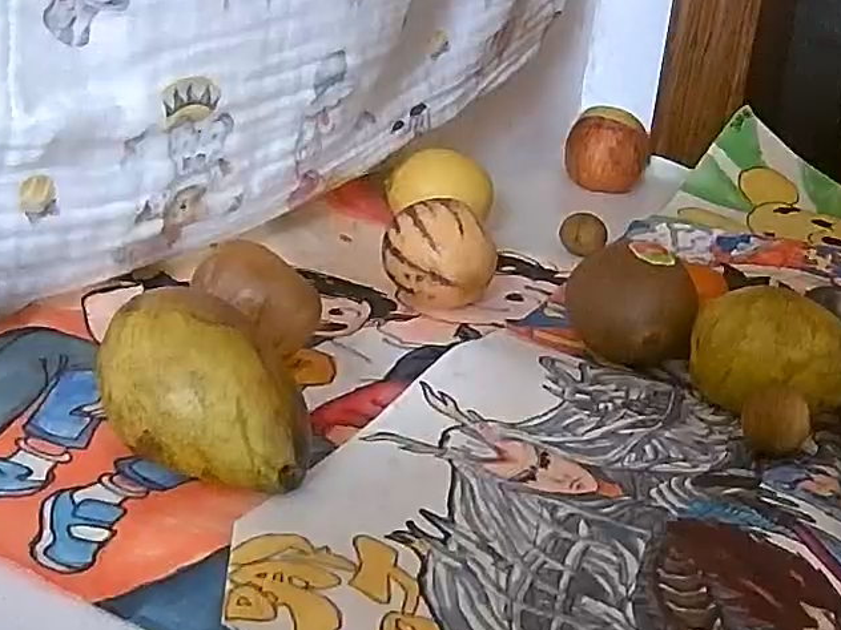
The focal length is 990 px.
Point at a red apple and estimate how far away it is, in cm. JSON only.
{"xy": [608, 148], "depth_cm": 73.1}
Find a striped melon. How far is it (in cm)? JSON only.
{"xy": [438, 250], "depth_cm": 42.9}
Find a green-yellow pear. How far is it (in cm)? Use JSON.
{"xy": [202, 390], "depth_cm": 25.8}
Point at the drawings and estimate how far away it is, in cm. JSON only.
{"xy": [562, 586], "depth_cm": 25.3}
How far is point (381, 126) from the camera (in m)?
0.511
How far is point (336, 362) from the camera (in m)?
0.378
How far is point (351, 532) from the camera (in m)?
0.262
